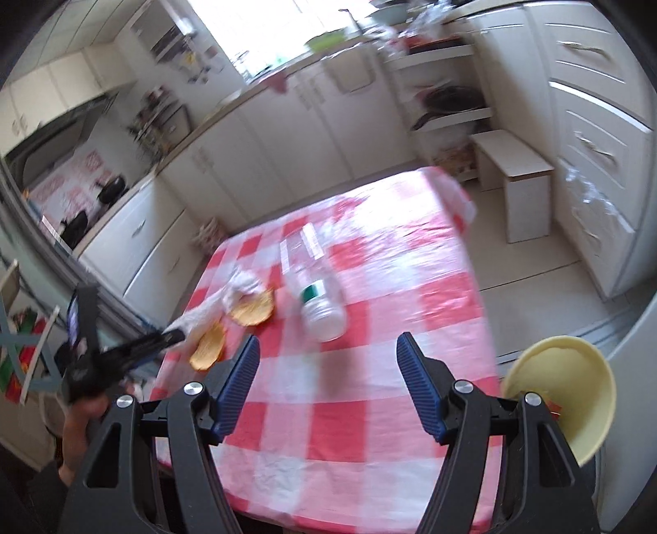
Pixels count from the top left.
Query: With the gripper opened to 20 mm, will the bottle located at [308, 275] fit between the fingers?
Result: nope
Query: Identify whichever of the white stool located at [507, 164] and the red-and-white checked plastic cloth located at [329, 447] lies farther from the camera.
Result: white stool
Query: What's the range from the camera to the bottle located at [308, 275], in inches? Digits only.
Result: 10.5
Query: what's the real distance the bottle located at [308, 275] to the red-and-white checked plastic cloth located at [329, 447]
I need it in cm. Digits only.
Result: 17.2
